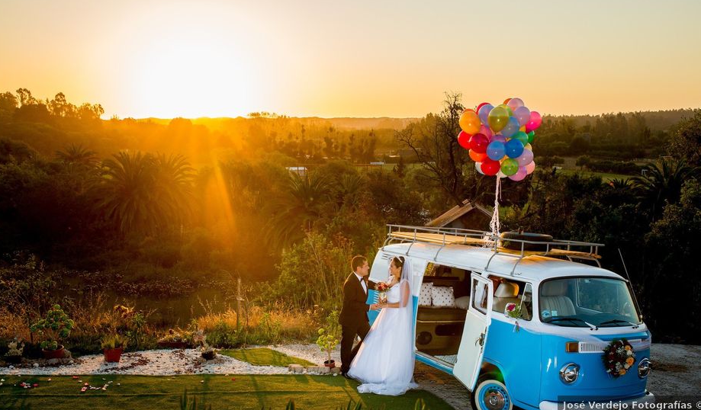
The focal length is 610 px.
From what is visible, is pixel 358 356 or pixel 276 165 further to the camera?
pixel 276 165

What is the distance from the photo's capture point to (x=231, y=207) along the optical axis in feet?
163

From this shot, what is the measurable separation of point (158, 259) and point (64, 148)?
23571 millimetres

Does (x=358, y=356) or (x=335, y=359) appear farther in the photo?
(x=335, y=359)

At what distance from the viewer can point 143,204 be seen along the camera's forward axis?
45033 millimetres

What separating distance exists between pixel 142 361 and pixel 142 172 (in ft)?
116

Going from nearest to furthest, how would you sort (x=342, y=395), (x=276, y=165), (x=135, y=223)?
(x=342, y=395)
(x=135, y=223)
(x=276, y=165)

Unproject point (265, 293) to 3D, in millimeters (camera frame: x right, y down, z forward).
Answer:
(-3431, 3600, 24567)

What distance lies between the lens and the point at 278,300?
23100 mm

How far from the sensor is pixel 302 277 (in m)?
23.4

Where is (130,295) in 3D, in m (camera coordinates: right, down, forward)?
(-12.57, 5.15, 34.56)

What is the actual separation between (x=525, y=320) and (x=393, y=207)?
95.2ft

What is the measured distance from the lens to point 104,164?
45.0 m

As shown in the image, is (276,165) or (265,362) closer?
(265,362)

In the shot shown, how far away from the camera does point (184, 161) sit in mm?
48635

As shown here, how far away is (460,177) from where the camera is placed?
34764 mm

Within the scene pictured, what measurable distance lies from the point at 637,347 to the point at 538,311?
1.40 metres

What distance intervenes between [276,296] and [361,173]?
2559 cm

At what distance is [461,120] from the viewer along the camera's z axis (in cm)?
1115

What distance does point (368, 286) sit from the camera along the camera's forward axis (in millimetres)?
11663

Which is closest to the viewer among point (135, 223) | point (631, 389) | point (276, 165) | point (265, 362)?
point (631, 389)

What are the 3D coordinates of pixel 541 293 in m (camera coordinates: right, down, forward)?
(2.52, 1.18, 8.03)

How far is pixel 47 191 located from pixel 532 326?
46290mm
